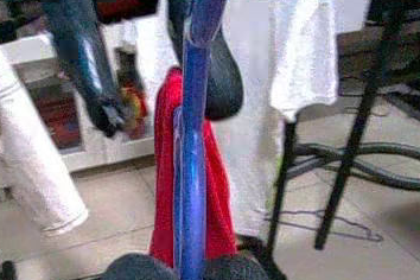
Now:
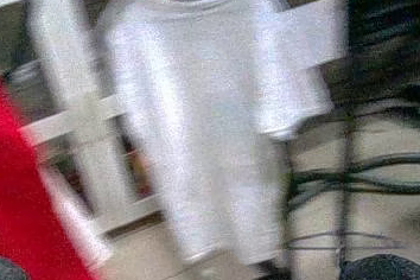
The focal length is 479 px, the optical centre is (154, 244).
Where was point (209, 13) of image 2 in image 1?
out of view
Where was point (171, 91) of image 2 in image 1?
hidden
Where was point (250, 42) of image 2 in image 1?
[286, 7]
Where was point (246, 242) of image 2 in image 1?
[233, 212]
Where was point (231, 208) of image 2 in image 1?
[226, 175]
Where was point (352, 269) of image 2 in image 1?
on the gripper
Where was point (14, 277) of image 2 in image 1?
on the gripper
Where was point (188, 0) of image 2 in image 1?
out of view
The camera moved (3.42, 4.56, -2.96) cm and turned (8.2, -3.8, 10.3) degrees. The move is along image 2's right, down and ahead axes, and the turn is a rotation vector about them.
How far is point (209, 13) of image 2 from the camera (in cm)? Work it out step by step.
Same point in image 1: out of view, so can't triangulate
Depth by eye ≈ 84.4 cm
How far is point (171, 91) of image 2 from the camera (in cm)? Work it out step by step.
Same point in image 1: hidden, so can't triangulate
Depth by eye ≈ 94.5 cm
